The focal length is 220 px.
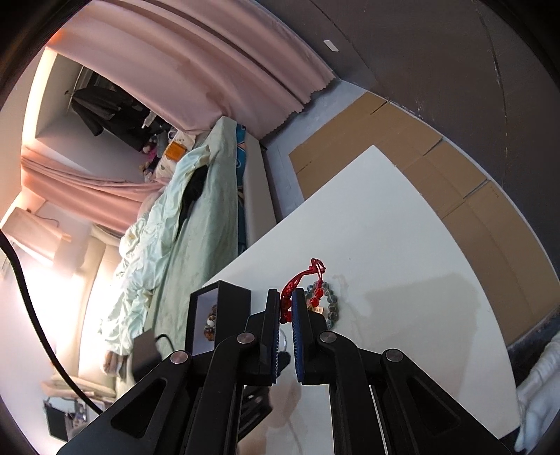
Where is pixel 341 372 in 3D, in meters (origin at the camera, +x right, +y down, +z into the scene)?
(0.018, 0.042, 0.057)

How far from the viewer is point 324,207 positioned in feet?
0.943

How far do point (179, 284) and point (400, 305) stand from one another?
0.611 m

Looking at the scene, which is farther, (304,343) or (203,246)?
(203,246)

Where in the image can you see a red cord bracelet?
[301,284]

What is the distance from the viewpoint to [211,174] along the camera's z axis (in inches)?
32.81

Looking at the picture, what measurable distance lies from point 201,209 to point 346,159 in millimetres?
688

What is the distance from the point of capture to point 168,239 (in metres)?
0.792

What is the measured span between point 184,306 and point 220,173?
1.855 feet

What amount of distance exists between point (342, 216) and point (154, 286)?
0.856 m

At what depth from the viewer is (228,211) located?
2.376ft

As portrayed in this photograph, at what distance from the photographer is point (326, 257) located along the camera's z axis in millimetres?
256

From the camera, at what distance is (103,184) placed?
1483mm

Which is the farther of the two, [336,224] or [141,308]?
[141,308]

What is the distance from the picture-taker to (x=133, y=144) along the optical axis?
5.607 ft

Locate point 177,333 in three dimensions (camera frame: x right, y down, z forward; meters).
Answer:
(-0.281, 0.244, 0.486)

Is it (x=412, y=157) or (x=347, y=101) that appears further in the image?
(x=347, y=101)

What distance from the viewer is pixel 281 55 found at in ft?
3.443
